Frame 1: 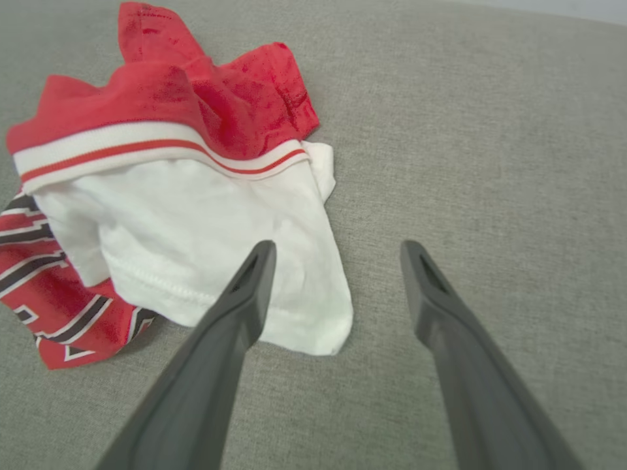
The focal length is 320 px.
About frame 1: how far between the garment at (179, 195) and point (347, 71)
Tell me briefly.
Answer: 184 mm or so.
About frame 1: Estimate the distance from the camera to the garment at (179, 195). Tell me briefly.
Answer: Somewhere near 141 mm.
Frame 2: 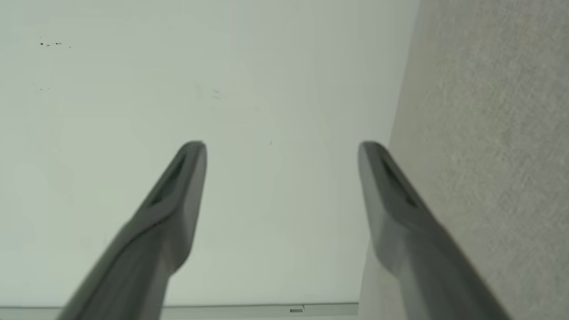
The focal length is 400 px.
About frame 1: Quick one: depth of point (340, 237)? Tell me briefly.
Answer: It's about 189 mm away.
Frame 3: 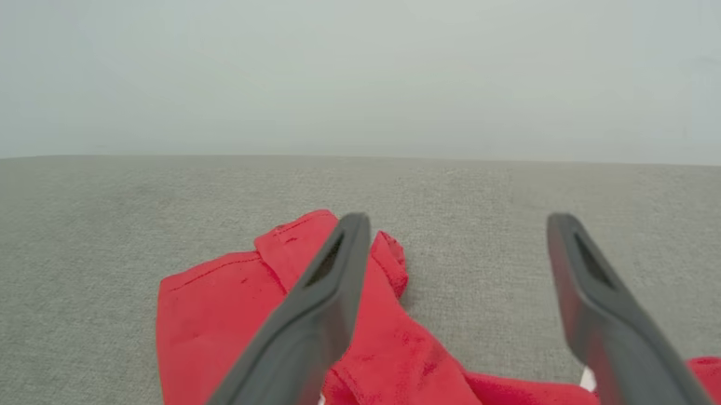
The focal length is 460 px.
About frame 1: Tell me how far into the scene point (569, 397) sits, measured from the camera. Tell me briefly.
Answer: Its depth is about 145 mm.
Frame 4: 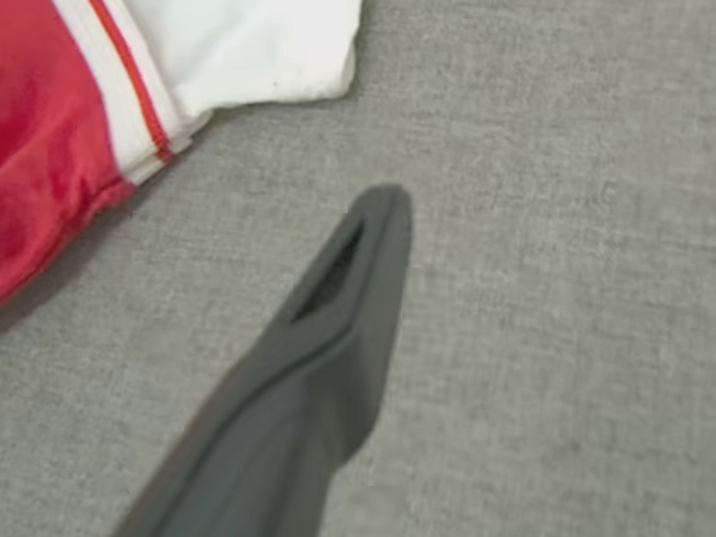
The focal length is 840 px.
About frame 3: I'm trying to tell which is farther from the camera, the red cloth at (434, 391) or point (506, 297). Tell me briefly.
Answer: The more distant is point (506, 297).
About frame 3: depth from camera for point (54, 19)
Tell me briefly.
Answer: It's roughly 727 mm from the lens.
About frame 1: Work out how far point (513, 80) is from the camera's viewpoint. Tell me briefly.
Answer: It's roughly 240 mm from the lens.
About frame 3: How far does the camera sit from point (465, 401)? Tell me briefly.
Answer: The camera is 197 mm from point (465, 401).
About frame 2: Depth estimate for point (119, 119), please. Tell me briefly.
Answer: 695 mm or so.
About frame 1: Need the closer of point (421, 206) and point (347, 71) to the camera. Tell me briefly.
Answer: The closer one is point (421, 206).
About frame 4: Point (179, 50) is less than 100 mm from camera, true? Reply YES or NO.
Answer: NO
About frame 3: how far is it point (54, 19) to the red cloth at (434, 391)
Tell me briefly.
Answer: 780 mm
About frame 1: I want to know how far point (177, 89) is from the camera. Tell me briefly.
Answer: 146 mm or so.
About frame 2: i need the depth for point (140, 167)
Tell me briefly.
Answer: Maybe 768 mm.
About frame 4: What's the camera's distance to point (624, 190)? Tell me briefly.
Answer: The camera is 167 mm from point (624, 190).
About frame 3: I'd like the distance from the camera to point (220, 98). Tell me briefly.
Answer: Looks like 719 mm.
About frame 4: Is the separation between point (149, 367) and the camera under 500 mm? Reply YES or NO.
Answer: YES
